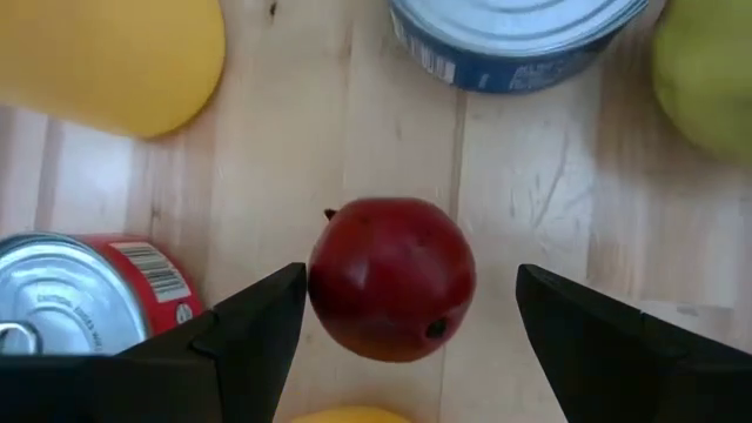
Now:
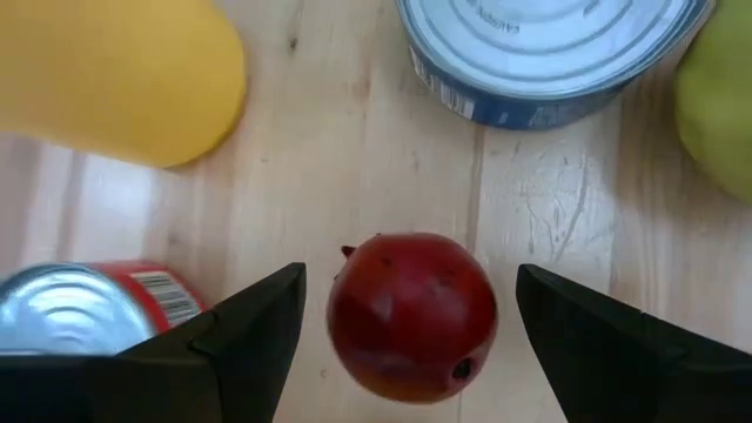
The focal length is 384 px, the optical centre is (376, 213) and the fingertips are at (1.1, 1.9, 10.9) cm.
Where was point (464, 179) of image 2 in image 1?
[446, 143]
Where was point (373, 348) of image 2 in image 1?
[352, 308]
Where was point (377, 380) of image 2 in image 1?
[357, 340]
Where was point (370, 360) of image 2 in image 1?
[349, 320]
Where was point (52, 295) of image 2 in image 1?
[33, 266]
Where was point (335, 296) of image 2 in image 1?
[316, 258]
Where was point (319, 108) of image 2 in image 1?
[299, 75]
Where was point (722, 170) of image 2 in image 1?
[695, 128]
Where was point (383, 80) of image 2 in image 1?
[364, 45]
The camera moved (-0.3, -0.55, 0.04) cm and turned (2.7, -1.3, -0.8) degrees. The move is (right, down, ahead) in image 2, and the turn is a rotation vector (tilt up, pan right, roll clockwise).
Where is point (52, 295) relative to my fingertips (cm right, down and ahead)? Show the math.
Match in image 1: (33, 266)
Lens distortion: small
Without the rotation = (33, 266) rotated by (-2.7, 1.3, 0.8) degrees = (45, 279)
Disparity in y = 279 − 295 = -16 px
Pixels from centre = 279 − 213 = 66 px
Depth = (focal length × move down − pixels from centre × move ahead) ÷ disparity = (384 × (-0.55) − 66 × 0.04) ÷ (-16) = (-211.2 − 2.64) ÷ (-16) = -213.84 ÷ (-16) = 13.4 cm
Right of the camera ≈ -11.5 cm
Down from the camera ≈ 2.9 cm
Offset = (right, down, depth) − fingertips = (-11.5, 2.9, 13.4) − (1.1, 1.9, 10.9) = (-12.6, 1.0, 2.5) cm
Between the fingers? no
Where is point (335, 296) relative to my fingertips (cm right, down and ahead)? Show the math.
Match in image 1: (316, 258)
Lens distortion: small
Without the rotation = (316, 258) rotated by (-2.7, 1.3, 0.8) degrees = (324, 275)
Disparity in y = 275 − 296 = -21 px
Pixels from centre = 275 − 213 = 62 px
Depth = (focal length × move down − pixels from centre × move ahead) ÷ disparity = (384 × (-0.55) − 62 × 0.04) ÷ (-21) = (-211.2 − 2.48) ÷ (-21) = -213.68 ÷ (-21) = 10.2 cm
Right of the camera = (x − centre x) × depth ÷ focal length = (335 − 376) × 10.2 ÷ 384 = -1.1 cm
Down from the camera = (y − centre y) × depth ÷ focal length = (296 − 213) × 10.2 ÷ 384 = 2.2 cm
Offset = (right, down, depth) − fingertips = (-1.1, 2.2, 10.2) − (1.1, 1.9, 10.9) = (-2.2, 0.3, -0.7) cm
Between the fingers? maybe
